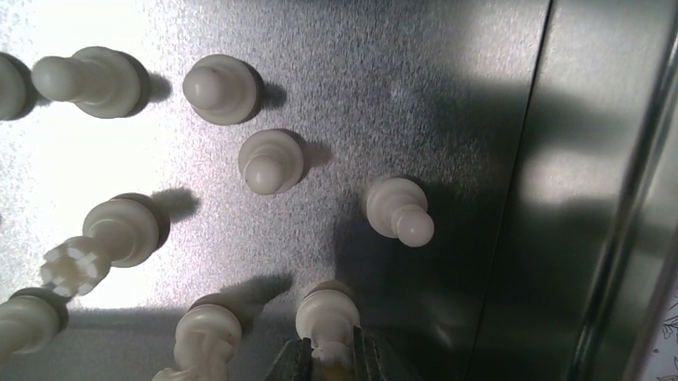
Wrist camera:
How wide does the hand have to open to take the cream-white pawn at (90, 79) in millimetres? -> 22
